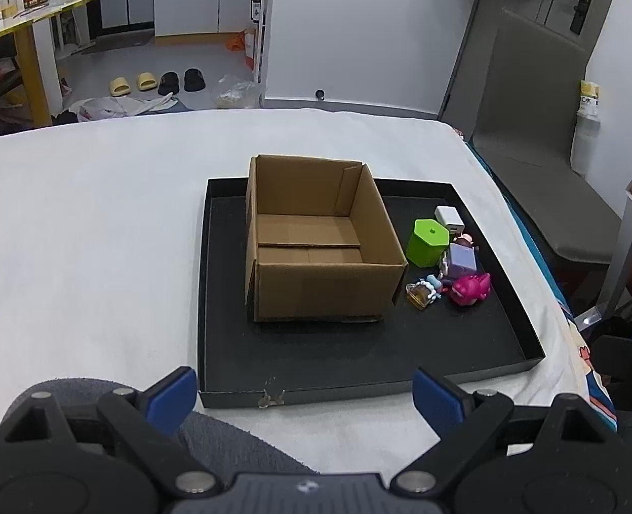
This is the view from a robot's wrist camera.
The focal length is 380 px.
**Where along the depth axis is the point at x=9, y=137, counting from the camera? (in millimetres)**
621

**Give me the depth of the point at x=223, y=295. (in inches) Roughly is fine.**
17

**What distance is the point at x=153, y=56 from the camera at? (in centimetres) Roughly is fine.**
207

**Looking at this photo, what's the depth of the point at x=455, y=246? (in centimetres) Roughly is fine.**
48

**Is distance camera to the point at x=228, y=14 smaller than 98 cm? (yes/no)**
no

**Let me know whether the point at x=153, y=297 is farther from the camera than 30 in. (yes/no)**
no

